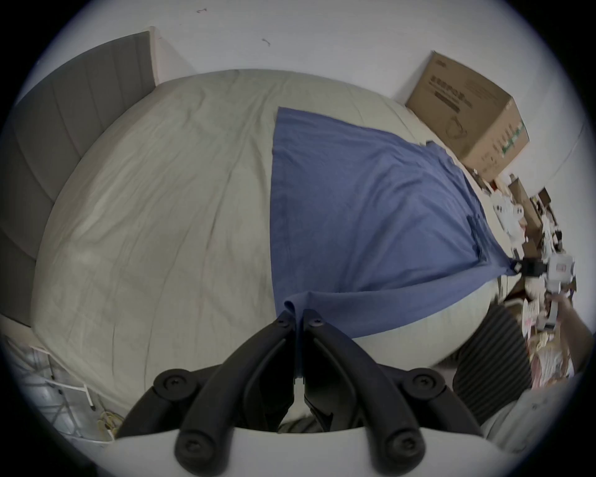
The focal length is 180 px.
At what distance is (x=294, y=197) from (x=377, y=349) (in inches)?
8.46

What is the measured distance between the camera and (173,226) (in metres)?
0.176

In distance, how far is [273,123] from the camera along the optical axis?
30.8 centimetres

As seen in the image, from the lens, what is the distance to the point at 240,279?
167 millimetres

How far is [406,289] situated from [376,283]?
41mm

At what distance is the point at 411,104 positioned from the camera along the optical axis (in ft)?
2.530

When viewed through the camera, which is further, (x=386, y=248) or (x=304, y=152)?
(x=304, y=152)

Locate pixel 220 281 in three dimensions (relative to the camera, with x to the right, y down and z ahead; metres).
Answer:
(-0.078, 0.042, 0.162)

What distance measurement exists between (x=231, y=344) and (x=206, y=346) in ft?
0.084

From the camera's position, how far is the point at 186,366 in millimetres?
116

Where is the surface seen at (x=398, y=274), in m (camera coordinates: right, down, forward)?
(0.128, 0.045, 0.201)

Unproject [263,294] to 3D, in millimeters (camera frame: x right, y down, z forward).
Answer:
(-34, 54, 165)

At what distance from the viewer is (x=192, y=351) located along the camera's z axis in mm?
125

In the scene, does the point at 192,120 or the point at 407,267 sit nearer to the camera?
the point at 407,267

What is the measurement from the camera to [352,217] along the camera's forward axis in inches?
9.05

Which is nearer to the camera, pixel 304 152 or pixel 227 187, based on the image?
pixel 227 187

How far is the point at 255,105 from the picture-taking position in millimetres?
347

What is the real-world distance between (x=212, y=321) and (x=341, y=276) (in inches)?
5.56

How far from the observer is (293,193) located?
0.753ft

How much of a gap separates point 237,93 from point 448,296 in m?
0.677

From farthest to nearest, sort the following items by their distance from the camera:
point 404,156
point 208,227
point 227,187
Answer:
1. point 404,156
2. point 227,187
3. point 208,227

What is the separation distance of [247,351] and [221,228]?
15.2cm

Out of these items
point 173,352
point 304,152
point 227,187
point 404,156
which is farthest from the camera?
point 404,156
